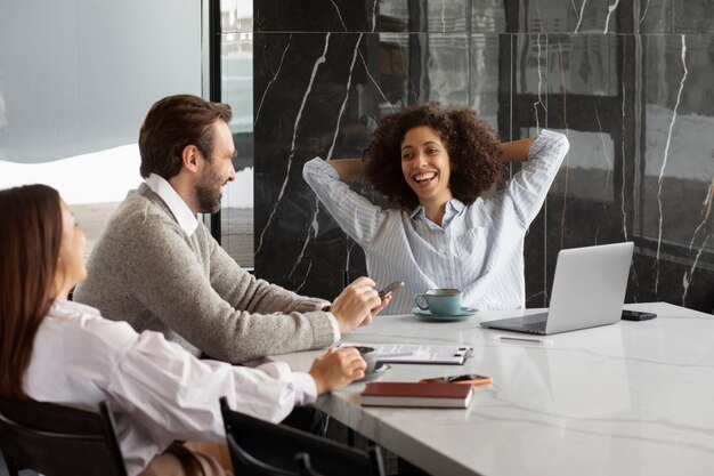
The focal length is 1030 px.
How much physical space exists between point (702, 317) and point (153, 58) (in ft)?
7.81

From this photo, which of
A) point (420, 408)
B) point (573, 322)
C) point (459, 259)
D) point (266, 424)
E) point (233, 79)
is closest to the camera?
point (266, 424)

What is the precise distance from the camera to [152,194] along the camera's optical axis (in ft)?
8.19

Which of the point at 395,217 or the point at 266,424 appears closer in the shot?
the point at 266,424

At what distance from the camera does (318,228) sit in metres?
4.18

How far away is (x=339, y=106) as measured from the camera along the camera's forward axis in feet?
13.5

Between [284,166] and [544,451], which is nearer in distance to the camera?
[544,451]

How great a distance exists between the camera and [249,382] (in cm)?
189

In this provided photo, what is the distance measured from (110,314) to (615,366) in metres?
1.15

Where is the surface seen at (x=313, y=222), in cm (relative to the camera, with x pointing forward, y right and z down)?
(416, -18, -6)

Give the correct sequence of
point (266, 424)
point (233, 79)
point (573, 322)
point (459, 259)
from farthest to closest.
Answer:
point (233, 79) → point (459, 259) → point (573, 322) → point (266, 424)

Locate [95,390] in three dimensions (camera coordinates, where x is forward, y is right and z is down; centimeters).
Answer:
(173, -44, 26)

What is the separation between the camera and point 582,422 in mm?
1788

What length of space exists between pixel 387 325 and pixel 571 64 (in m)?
2.02

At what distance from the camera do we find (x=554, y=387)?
2055 mm

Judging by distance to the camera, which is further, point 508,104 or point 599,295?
point 508,104

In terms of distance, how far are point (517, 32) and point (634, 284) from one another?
1.24m

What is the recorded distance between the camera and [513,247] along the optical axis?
3.34m

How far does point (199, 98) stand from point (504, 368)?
1043 mm

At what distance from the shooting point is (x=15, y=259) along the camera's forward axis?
65.6 inches

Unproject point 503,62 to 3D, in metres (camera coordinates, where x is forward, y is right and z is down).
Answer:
(4.26, 0.61, -0.73)

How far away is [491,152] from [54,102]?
1738 mm

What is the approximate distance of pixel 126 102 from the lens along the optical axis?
412 cm
